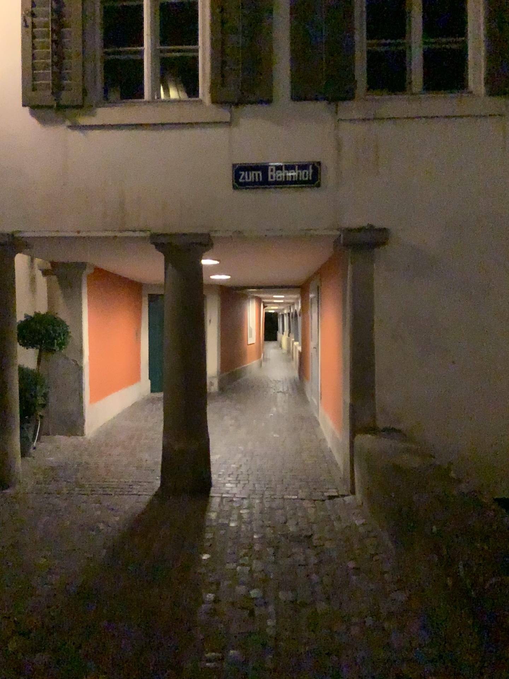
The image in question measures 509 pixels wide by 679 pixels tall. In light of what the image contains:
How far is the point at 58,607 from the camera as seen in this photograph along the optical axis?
2926 millimetres

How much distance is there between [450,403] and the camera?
4711mm

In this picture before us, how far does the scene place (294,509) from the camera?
4.38m

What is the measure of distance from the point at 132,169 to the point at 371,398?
2839mm

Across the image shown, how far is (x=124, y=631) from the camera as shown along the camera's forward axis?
271cm

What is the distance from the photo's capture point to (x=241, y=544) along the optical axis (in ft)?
12.3

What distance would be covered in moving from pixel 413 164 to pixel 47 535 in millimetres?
4071

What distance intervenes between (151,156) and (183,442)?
249 cm

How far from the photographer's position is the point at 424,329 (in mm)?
4762

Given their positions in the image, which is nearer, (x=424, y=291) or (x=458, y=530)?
(x=458, y=530)

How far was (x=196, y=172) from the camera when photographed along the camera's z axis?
4.80 meters

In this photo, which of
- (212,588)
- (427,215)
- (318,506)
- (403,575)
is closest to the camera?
(403,575)

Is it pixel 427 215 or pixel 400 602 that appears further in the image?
pixel 427 215

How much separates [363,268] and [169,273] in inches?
66.0

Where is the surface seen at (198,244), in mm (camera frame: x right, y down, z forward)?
(-478, -771, 4914)

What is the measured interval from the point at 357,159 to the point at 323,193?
0.42m

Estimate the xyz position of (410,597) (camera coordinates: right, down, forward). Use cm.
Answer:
(82, 137, 291)

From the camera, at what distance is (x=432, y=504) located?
2.94 meters

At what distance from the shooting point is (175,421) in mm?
4887

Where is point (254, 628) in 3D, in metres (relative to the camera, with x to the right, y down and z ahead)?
(0.01, 1.46, 2.76)

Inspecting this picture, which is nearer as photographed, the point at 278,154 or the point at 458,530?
the point at 458,530

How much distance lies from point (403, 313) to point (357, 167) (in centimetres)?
130

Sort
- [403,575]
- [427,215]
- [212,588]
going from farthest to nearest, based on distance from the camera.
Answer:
[427,215] > [212,588] > [403,575]
